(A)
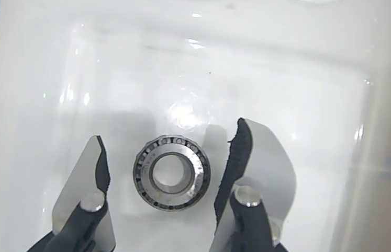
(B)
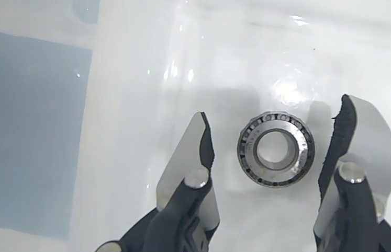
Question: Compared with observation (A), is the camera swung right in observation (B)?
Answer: no

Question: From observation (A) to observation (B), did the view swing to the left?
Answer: yes

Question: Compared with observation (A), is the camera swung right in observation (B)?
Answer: no

